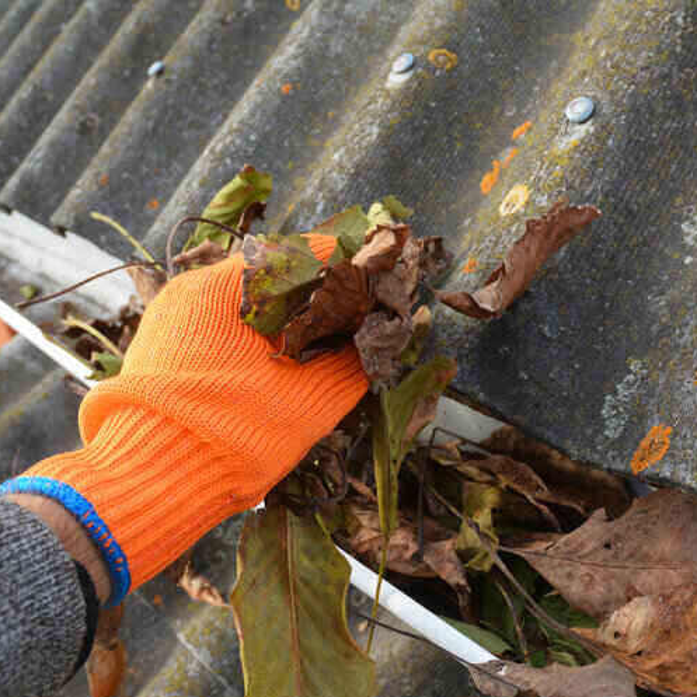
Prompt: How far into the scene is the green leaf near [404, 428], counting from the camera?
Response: That's 19.3 inches.

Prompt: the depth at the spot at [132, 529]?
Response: Roughly 16.4 inches from the viewpoint.

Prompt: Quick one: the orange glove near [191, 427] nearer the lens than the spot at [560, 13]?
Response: yes

